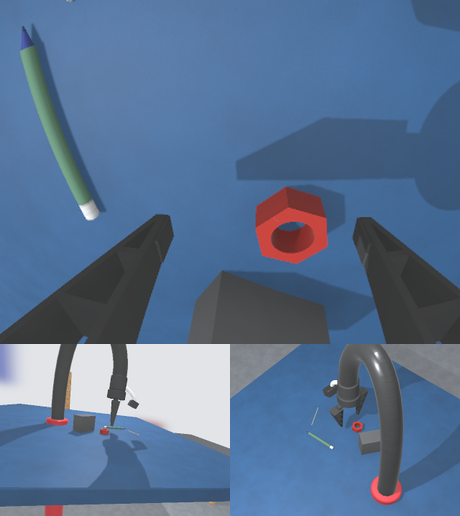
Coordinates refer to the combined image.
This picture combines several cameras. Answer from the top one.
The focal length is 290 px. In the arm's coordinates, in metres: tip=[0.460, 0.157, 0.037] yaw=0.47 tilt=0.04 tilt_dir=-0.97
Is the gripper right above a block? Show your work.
Block: pixel (255, 322)
Where the gripper would land: (263, 175)
Gap right in the image ≈ -0.004 m
Gap up in the image ≈ -0.080 m
Image right, in the arm's axes = (cos(yaw), sin(yaw)) = (cos(0.47), sin(0.47)) = (0.892, 0.453)
Image up, in the arm's axes = (-sin(yaw), cos(yaw)) = (-0.453, 0.892)
Move = gap right * image right + gap up * image up = -0.004 * (0.892, 0.453) + (-0.080) * (-0.453, 0.892) = (0.033, -0.073) m
Goal = tip + move = (0.460, 0.157) + (0.033, -0.073) = (0.493, 0.084) m
Length of the move = sqrt(0.033^2 + (-0.073)^2) = 0.080 m
Lined up (within 0.02 m)? 0.080 >= 0.02, so no
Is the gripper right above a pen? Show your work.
Pen: pixel (54, 127)
Where the gripper would land: (263, 175)
Gap right in the image ≈ -0.104 m
Gap up in the image ≈ 0.027 m
Image right, in the arm's axes = (cos(yaw), sin(yaw)) = (cos(0.47), sin(0.47)) = (0.892, 0.453)
Image up, in the arm's axes = (-sin(yaw), cos(yaw)) = (-0.453, 0.892)
Move = gap right * image right + gap up * image up = -0.104 * (0.892, 0.453) + 0.027 * (-0.453, 0.892) = (-0.105, -0.023) m
Goal = tip + move = (0.460, 0.157) + (-0.105, -0.023) = (0.355, 0.134) m
Length of the move = sqrt((-0.105)^2 + (-0.023)^2) = 0.107 m
Lined up (within 0.02 m)? 0.107 >= 0.02, so no
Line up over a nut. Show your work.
Nut: pixel (296, 238)
Where the gripper would land: (263, 175)
Gap right in the image ≈ 0.017 m
Gap up in the image ≈ -0.033 m
Image right, in the arm's axes = (cos(yaw), sin(yaw)) = (cos(0.47), sin(0.47)) = (0.892, 0.453)
Image up, in the arm's axes = (-sin(yaw), cos(yaw)) = (-0.453, 0.892)
Move = gap right * image right + gap up * image up = 0.017 * (0.892, 0.453) + (-0.033) * (-0.453, 0.892) = (0.030, -0.022) m
Goal = tip + move = (0.460, 0.157) + (0.030, -0.022) = (0.490, 0.135) m
Length of the move = sqrt(0.030^2 + (-0.022)^2) = 0.037 m
Already lined up (within 0.02 m)? 0.037 >= 0.02, so no
